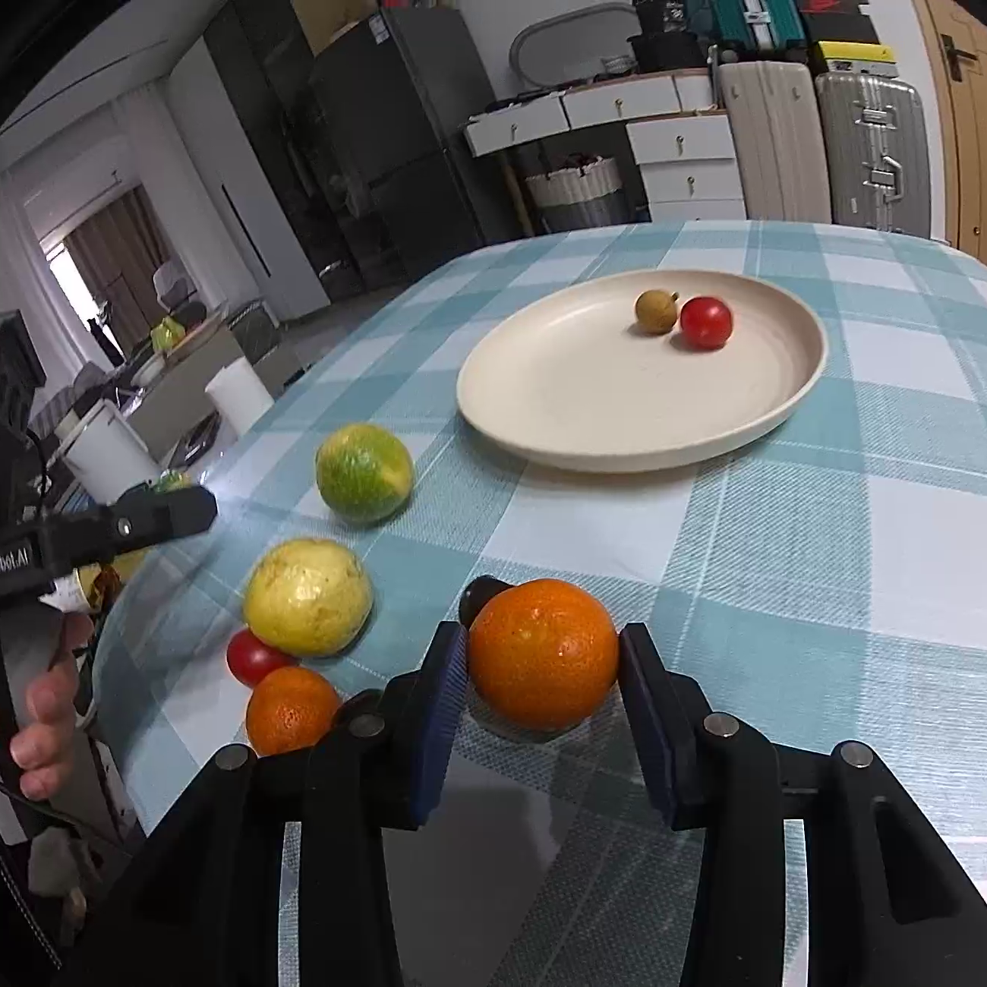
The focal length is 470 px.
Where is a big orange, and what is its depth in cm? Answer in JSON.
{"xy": [543, 672], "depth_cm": 10.8}
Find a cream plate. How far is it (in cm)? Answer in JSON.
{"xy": [641, 455], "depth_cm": 19.2}
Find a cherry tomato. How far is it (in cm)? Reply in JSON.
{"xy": [252, 657], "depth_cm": 17.6}
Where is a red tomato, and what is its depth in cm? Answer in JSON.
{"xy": [706, 323], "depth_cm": 25.6}
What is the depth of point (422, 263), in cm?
221.6
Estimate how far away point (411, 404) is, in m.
0.327
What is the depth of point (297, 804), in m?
0.063
